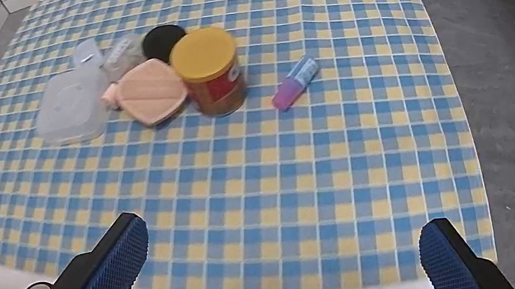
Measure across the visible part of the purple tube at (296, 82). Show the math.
Actual size ≈ 5.8 cm
Endpoints: (275, 107), (316, 60)
Size in the image = √((316 - 275)² + (107 - 60)²) = 62 px
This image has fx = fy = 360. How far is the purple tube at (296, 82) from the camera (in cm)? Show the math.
Distance = focal length · actual size / size in the image = 360 · 5.8 / 62 = 33.7 cm
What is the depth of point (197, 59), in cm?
28.7
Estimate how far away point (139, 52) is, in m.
0.369
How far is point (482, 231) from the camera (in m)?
0.250
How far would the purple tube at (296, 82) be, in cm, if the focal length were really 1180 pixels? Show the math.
Distance = focal length · actual size / size in the image = 1180 · 5.8 / 62 = 110.4 cm
